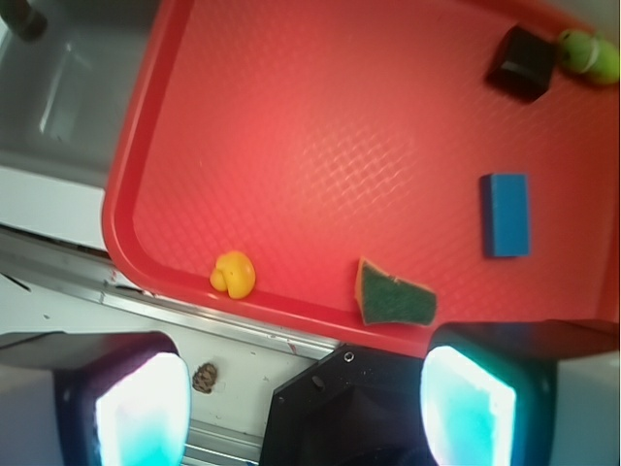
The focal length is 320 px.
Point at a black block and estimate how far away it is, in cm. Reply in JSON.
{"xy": [522, 65], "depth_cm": 23.1}
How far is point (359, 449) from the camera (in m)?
0.181
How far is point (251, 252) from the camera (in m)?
0.247
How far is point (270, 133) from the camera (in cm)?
24.9
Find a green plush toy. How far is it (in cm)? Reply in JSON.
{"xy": [585, 53], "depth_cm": 23.0}
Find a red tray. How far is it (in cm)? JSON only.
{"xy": [309, 136], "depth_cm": 24.8}
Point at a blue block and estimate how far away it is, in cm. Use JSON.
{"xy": [506, 191], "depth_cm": 23.3}
